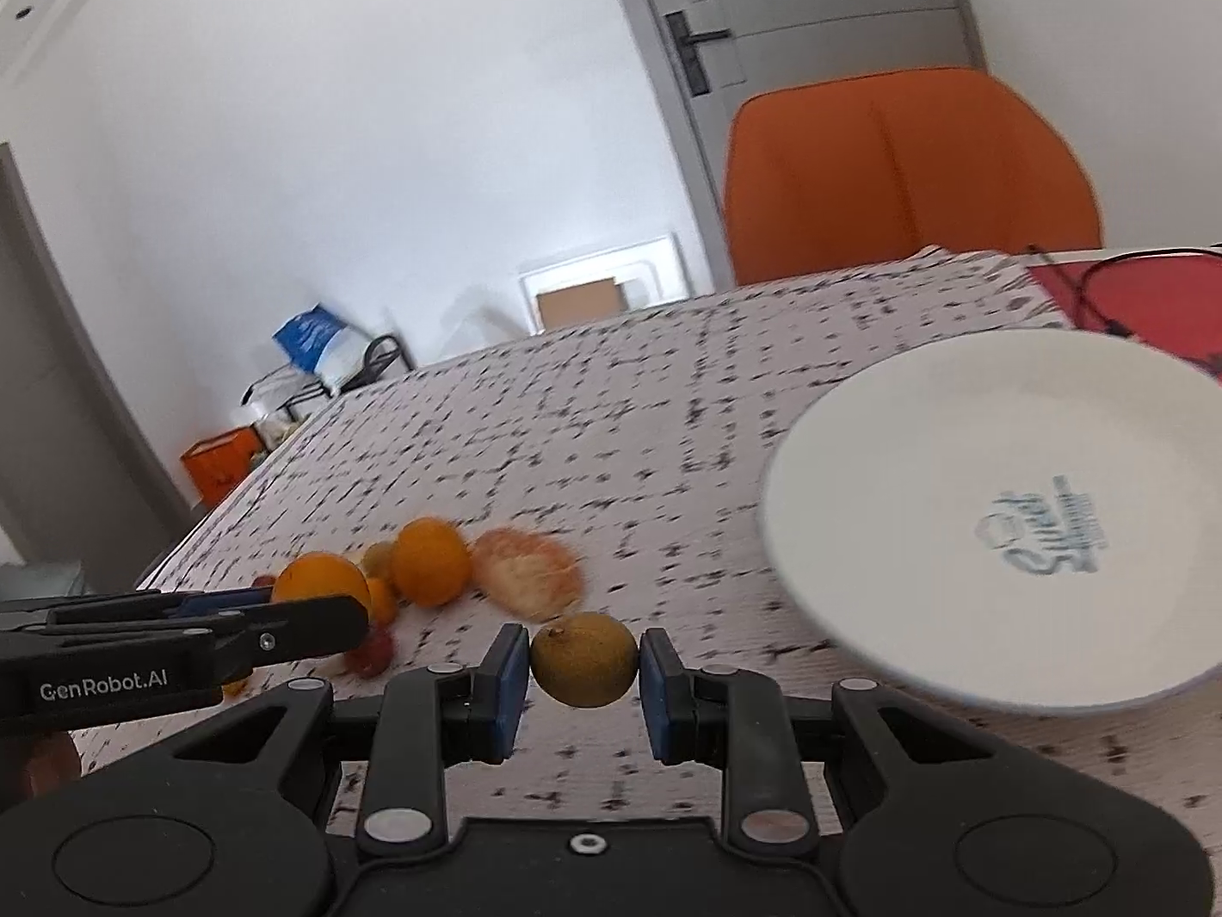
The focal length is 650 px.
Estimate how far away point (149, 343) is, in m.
2.220
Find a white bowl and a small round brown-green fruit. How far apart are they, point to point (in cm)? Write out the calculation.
White bowl: pixel (1011, 518), depth ~ 20.6 cm
Small round brown-green fruit: pixel (581, 654), depth ~ 12.3 cm
Difference in the image plane ~ 16.3 cm
Depth difference = 20.6 - 12.3 = 8.3 cm
Straight-line distance = sqrt(difference in the image plane**2 + depth difference**2) = sqrt(16.3**2 + 8.3**2) = 18.3 cm
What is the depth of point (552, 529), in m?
0.316
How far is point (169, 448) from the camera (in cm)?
251.9
